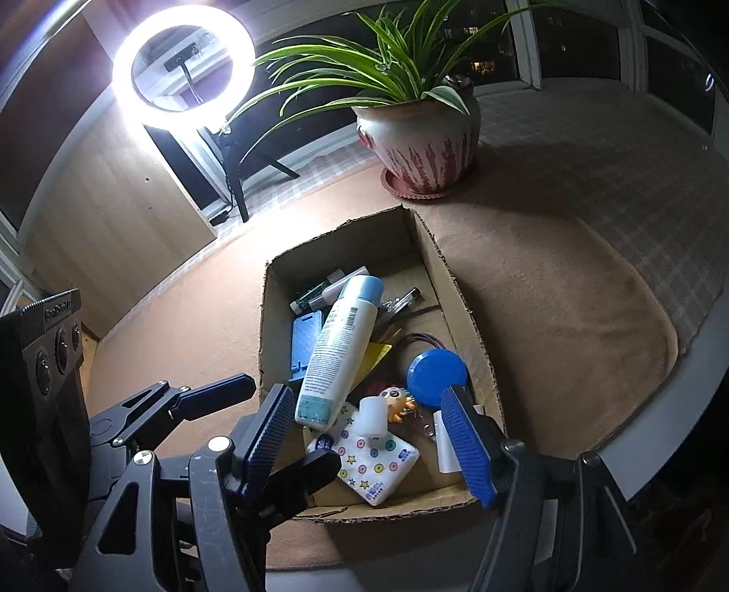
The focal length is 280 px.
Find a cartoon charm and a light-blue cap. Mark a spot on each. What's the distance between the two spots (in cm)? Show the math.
Cartoon charm: pixel (397, 401), depth ~ 21.1 cm
Light-blue cap: pixel (363, 290), depth ~ 25.1 cm
Offset in the image plane ~ 9.3 cm
Depth offset = 25.1 - 21.1 = 4.0 cm
Total distance = sqrt(offset in the image plane**2 + depth offset**2) = sqrt(9.3**2 + 4.0**2) = 10.1 cm
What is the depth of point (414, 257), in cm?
30.0
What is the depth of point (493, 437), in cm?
7.8
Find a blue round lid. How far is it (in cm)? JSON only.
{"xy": [434, 371], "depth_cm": 21.7}
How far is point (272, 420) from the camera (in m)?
0.089
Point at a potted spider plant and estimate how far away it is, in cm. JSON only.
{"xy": [419, 145], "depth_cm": 26.6}
